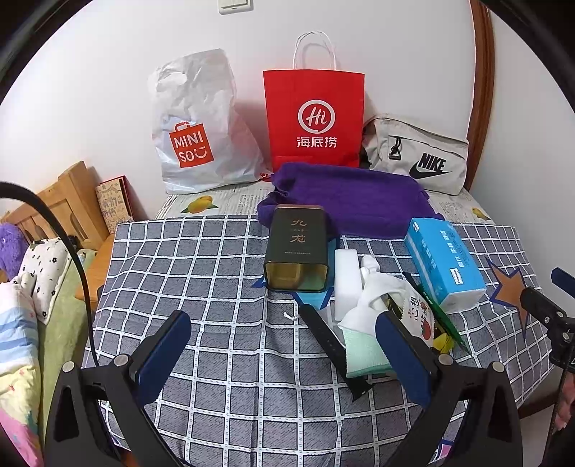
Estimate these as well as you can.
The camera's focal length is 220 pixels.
What's the z-distance of the spot at pixel [409, 174] from the camera?
47.9 centimeters
What's the z-distance of the spot at pixel [284, 61] from the camera?
42.8 centimeters
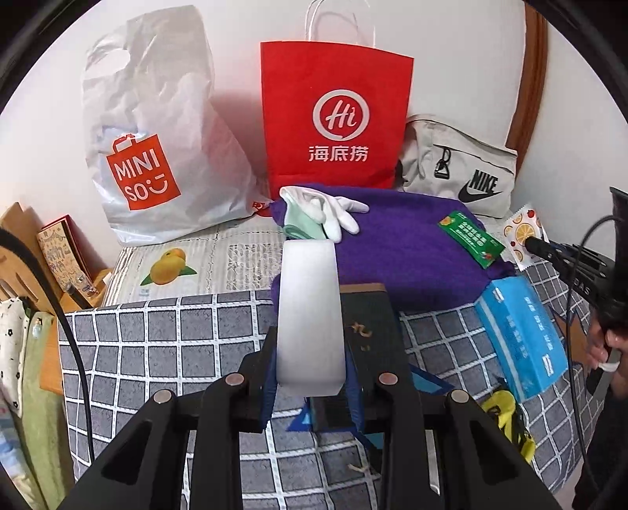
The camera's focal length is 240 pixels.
What's the z-distance of the spot at pixel [402, 223] from the camera?
37.8 centimeters
What's the z-distance of the spot at pixel [338, 382] from the camera?
9.6 centimeters
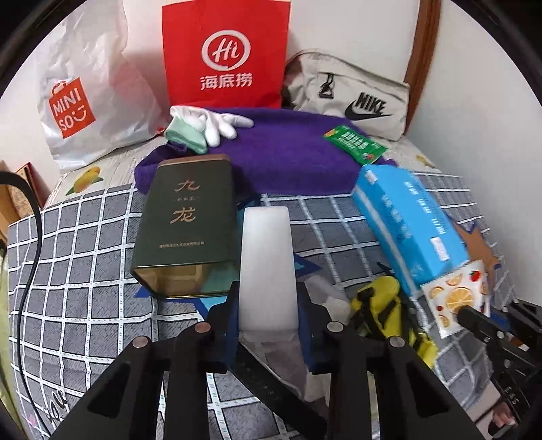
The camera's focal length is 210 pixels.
What's the z-distance of the spot at pixel [349, 295] from the camera?
17.8 centimeters
What's the z-distance of the spot at pixel [216, 279] from the camera?
14.5 centimeters
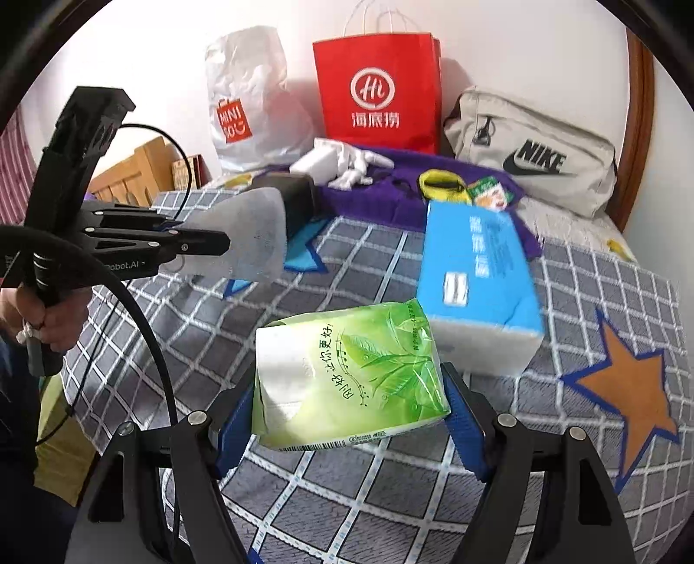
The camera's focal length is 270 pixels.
What's the z-distance of the spot at pixel [521, 340] from the camera?
13.9 centimeters
What's the z-distance of the spot at pixel [459, 497] from the camera?
11.5 centimeters
